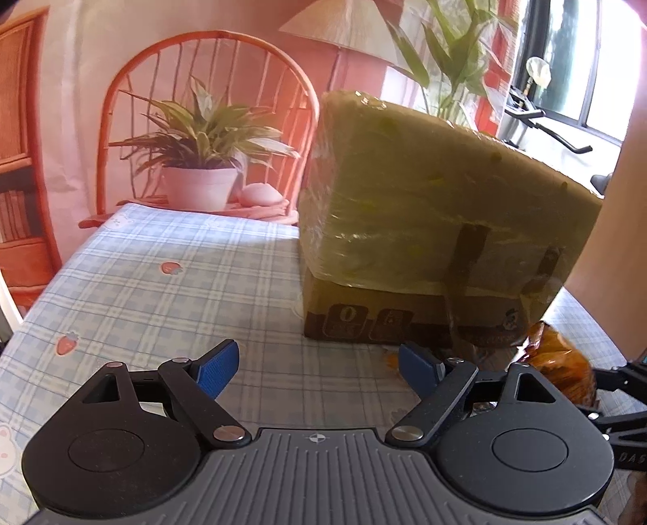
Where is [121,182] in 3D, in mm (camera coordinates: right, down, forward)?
(-348, -161, 442)

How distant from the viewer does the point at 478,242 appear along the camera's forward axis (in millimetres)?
222

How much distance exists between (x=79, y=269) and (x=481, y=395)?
411mm

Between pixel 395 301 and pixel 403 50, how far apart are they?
1.680ft

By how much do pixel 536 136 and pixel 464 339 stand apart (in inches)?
56.75

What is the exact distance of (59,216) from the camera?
0.409 m

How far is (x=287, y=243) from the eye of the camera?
16.80 inches

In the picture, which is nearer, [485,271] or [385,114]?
[385,114]

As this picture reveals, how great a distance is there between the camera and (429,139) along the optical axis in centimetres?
17.6

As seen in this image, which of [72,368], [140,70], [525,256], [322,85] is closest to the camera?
[72,368]

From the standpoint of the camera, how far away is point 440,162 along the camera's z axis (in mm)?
185

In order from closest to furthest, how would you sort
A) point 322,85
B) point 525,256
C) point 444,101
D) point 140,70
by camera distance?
point 525,256, point 140,70, point 322,85, point 444,101

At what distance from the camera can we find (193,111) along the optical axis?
42.0cm

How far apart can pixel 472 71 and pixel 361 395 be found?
70.2 centimetres

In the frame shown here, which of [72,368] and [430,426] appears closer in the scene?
[430,426]

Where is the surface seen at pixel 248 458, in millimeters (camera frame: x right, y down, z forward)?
(-14, 38, 52)

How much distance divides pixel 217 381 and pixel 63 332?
0.240m

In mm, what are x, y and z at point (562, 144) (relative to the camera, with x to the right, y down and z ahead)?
(1194, -623, 1009)

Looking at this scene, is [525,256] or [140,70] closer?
[525,256]

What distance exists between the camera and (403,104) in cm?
53.3

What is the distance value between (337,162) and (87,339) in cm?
27.0

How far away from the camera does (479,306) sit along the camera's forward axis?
262mm

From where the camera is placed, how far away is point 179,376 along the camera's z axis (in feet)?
0.272
